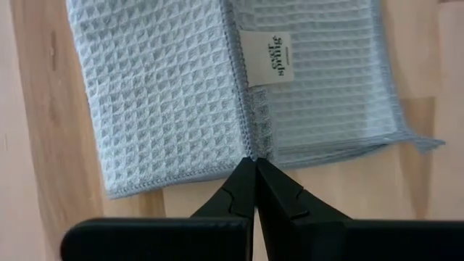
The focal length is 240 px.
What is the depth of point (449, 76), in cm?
20.2
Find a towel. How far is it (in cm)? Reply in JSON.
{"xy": [183, 119], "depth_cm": 15.0}
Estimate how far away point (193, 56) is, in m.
0.147
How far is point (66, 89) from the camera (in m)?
0.173
